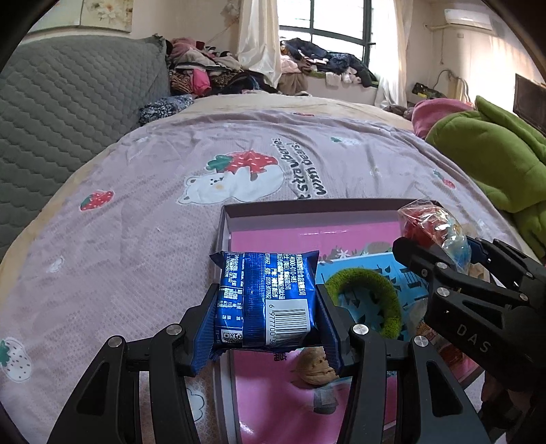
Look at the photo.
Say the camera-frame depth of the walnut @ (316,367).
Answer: 11.2 cm
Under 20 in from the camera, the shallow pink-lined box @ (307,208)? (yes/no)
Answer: yes
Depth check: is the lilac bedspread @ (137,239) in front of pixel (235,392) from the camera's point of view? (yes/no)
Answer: no
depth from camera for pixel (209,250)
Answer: 20.6 cm
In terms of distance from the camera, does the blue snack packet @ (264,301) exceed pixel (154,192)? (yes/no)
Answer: no
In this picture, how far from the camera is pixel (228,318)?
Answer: 9.6 cm
